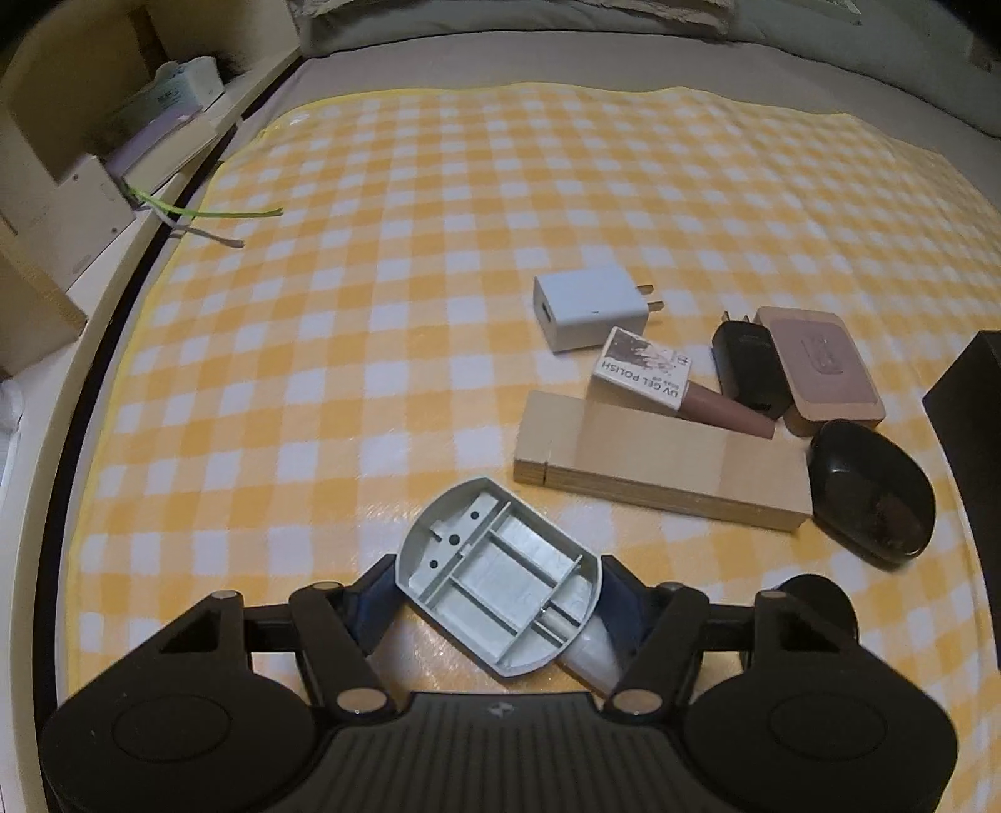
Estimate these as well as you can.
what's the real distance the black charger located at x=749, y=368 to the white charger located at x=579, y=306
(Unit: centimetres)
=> 8.6
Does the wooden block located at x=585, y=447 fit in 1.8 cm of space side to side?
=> No
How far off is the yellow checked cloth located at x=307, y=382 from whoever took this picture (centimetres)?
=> 21.0
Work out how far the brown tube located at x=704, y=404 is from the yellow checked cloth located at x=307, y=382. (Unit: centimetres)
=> 18.3
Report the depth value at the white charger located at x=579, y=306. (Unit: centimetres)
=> 20.3
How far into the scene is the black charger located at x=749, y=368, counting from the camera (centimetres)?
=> 19.5
